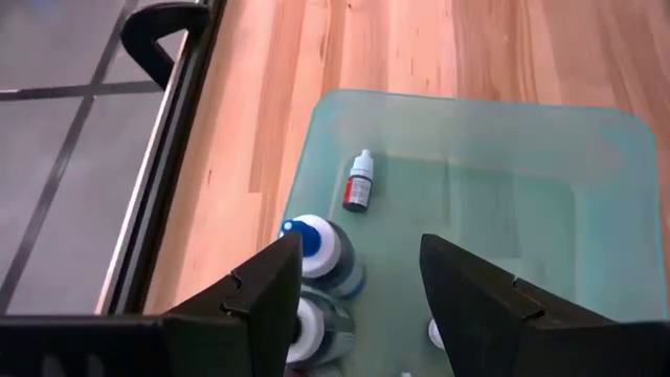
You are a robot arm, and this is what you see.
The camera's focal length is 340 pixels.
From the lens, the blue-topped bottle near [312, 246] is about 0.150 m away.
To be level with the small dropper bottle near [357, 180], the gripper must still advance 0.144 m.
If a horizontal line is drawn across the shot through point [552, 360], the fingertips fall above it.
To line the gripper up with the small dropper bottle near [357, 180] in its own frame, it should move 0.004 m to the right and 0.023 m down.
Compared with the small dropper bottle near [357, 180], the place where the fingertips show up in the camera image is lower.
